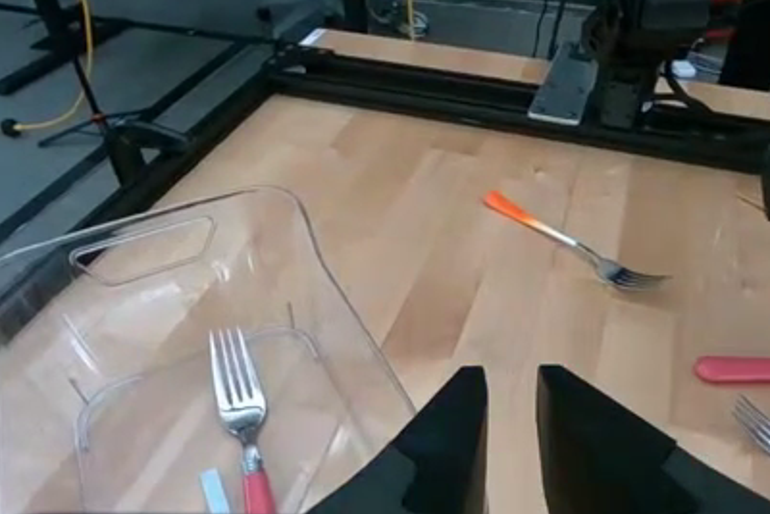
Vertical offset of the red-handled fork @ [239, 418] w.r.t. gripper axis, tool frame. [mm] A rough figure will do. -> down by 143
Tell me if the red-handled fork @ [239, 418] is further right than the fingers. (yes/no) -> no
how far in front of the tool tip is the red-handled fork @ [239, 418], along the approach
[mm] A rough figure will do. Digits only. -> 216
